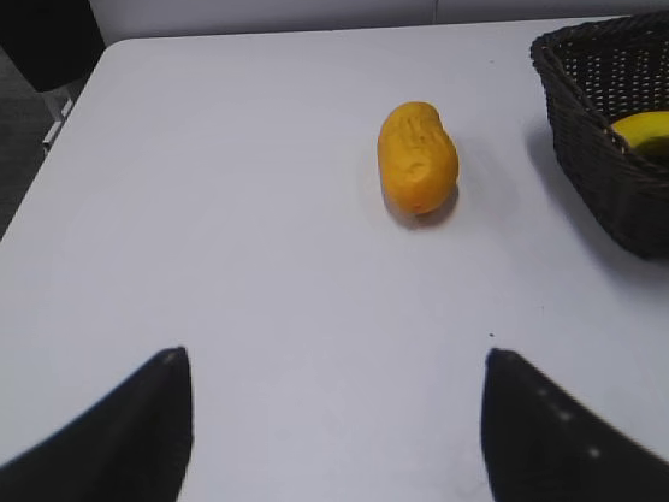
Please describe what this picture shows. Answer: A stubby orange-yellow fruit sits on a white table near a dark basket with something yellow in it, with two blurry dark gripper fingers at the bottom.
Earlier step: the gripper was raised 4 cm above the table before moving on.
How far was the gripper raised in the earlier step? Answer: 4 cm
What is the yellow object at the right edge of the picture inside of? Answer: a dark woven basket
Depth reading at the spot at (15, 466)? Answer: 0.078 m
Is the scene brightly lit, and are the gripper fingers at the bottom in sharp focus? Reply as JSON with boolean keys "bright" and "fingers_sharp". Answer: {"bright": true, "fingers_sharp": false}
